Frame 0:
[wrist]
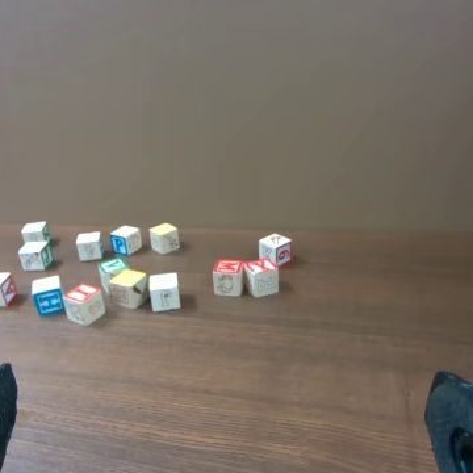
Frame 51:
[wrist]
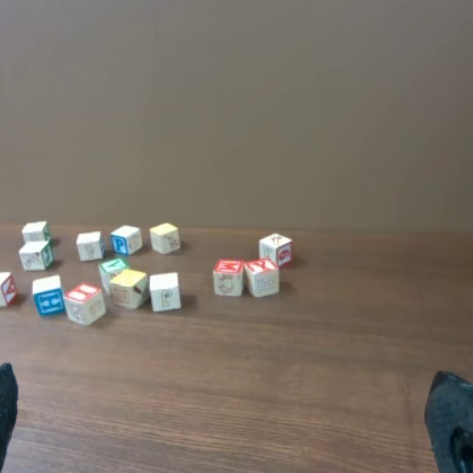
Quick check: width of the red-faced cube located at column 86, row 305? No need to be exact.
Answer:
Approximately 4 centimetres
